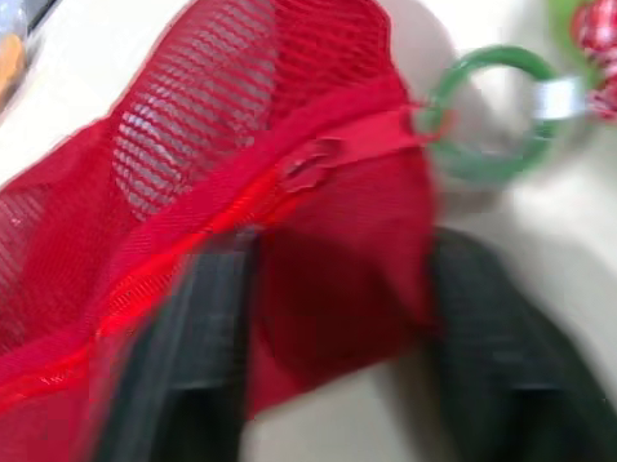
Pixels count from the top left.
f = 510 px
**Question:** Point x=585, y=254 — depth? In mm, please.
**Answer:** 89 mm

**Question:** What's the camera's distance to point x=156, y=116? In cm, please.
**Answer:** 15.3 cm

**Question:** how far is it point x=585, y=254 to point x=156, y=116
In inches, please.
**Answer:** 4.8 in

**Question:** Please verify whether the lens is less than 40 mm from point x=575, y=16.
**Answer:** No

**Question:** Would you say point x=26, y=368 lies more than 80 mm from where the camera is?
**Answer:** Yes

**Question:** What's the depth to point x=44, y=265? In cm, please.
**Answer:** 17.5 cm

